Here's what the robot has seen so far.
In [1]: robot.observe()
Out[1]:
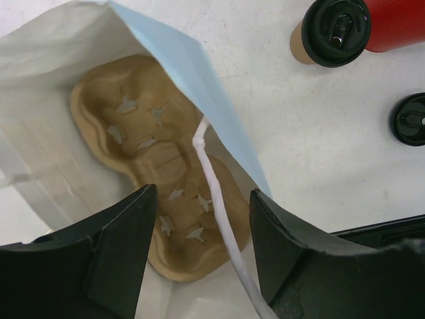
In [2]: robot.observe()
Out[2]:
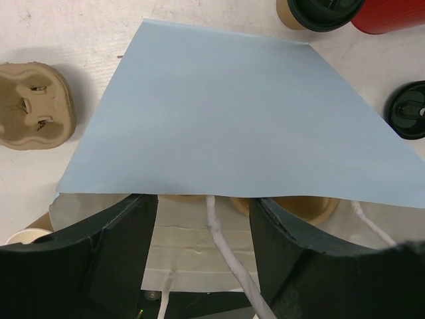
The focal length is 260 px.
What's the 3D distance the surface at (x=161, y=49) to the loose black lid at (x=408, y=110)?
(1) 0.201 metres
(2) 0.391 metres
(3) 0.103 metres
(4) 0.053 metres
(2) 0.391 metres
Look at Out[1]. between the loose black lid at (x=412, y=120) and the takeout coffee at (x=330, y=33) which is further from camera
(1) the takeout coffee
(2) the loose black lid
(2) the loose black lid
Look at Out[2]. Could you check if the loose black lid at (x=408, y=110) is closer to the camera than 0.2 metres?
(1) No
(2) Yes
(1) No
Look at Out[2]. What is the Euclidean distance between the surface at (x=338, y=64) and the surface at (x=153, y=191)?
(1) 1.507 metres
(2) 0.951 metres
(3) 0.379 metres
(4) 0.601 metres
(3) 0.379 metres
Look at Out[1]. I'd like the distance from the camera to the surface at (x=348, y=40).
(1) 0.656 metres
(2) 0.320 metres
(2) 0.320 metres
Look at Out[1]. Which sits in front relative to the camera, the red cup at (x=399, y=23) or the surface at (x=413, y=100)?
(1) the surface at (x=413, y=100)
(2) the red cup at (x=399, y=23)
(2) the red cup at (x=399, y=23)
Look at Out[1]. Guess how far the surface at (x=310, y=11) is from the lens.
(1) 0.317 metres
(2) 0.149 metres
(1) 0.317 metres
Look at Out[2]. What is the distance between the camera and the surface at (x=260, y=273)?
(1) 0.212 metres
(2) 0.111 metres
(2) 0.111 metres
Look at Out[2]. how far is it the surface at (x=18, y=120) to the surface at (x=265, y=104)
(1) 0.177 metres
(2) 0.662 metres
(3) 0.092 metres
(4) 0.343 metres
(4) 0.343 metres
